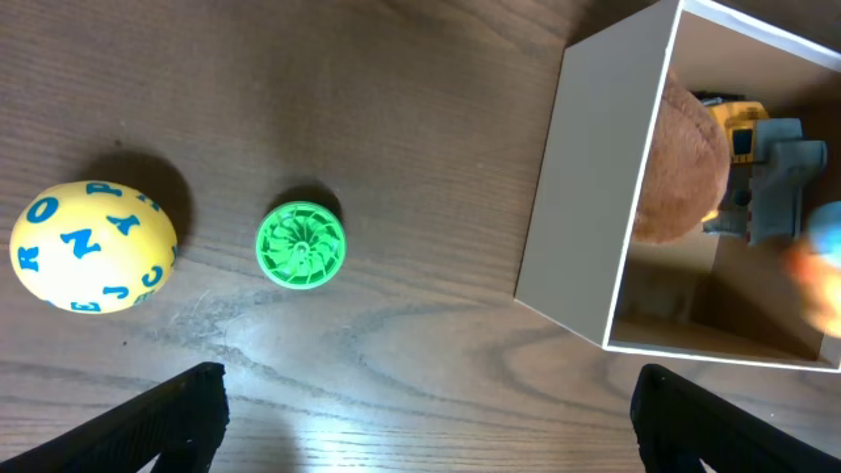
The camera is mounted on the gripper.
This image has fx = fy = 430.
Gust hitting the yellow lettered ball on its outward-facing side: would it move right or left in the photo? right
Which direction should the green disc be nudged, left or right, to bring it sideways toward the yellow lettered ball in the picture? left
